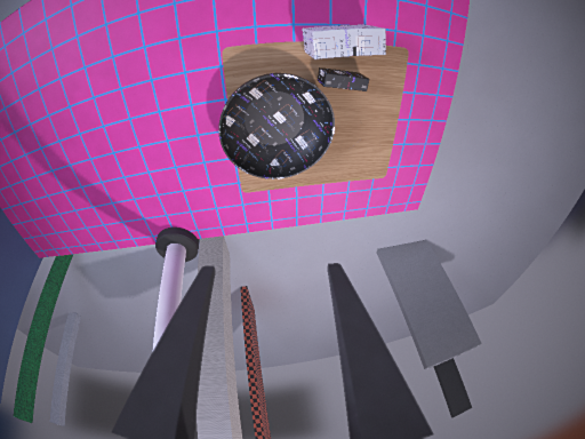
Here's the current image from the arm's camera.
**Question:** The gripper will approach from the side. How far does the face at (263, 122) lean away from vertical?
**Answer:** 90 deg

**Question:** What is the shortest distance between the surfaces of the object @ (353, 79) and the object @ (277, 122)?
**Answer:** 7 millimeters

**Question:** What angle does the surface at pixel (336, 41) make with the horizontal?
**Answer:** 0 deg

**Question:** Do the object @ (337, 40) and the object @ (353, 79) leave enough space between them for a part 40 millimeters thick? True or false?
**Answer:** false

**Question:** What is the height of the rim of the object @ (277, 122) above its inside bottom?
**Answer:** 42 millimeters

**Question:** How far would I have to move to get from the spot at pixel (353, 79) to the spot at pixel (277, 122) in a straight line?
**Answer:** 127 millimeters

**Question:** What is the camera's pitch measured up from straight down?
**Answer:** 45 deg

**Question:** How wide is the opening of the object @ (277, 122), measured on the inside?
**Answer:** 151 millimeters

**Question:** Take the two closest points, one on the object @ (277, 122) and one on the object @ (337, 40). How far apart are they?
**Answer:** 29 millimeters

